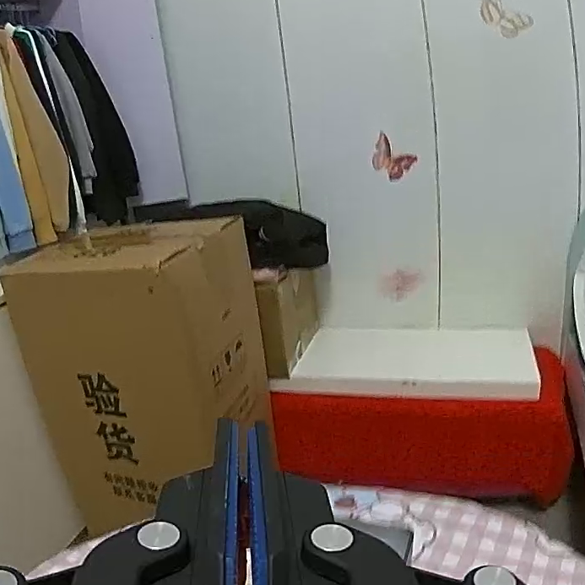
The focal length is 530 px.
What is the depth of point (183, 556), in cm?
7.5
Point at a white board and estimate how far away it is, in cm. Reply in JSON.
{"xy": [495, 1], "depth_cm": 103.9}
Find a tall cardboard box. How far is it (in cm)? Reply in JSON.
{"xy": [134, 324], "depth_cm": 91.8}
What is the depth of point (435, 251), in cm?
136.6
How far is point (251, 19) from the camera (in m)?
1.303
